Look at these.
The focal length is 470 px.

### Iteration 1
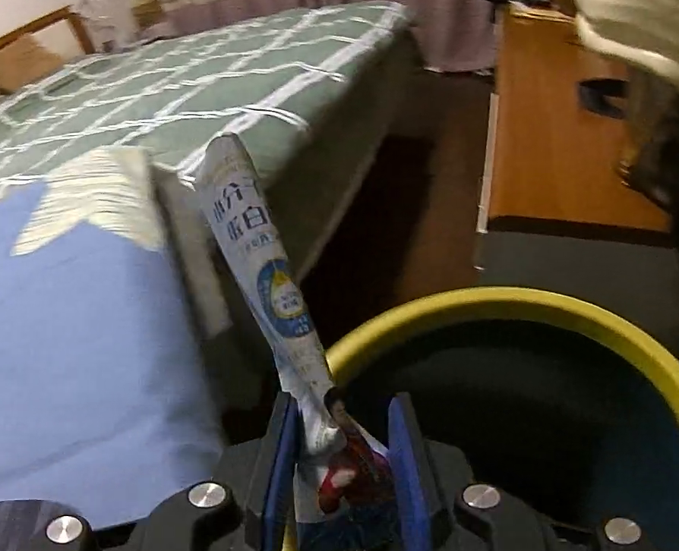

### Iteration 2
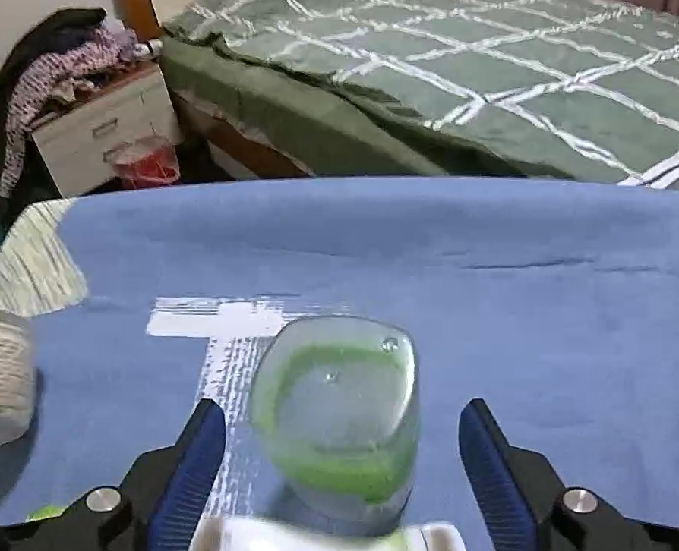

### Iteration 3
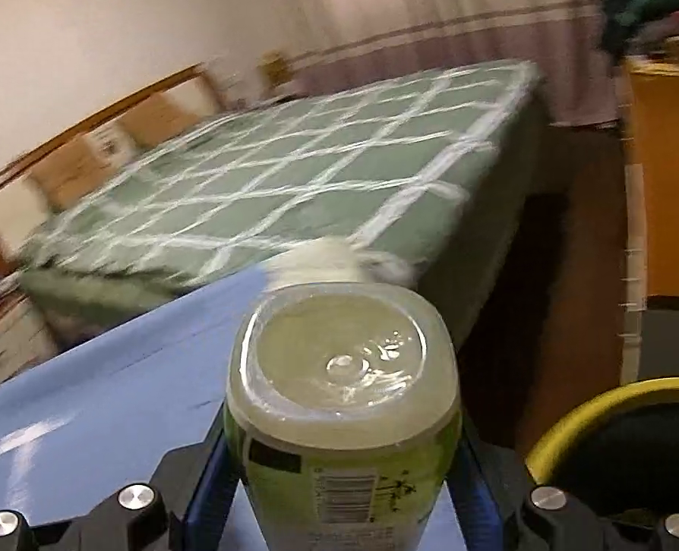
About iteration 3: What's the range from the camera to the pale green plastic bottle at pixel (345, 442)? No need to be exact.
approximately 8 cm
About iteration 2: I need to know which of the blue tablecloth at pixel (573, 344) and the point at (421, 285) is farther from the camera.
the point at (421, 285)
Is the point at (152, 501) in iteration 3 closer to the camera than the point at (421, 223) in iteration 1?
yes
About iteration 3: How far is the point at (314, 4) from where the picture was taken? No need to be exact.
approximately 292 cm
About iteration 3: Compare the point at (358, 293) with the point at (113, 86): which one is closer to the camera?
the point at (358, 293)
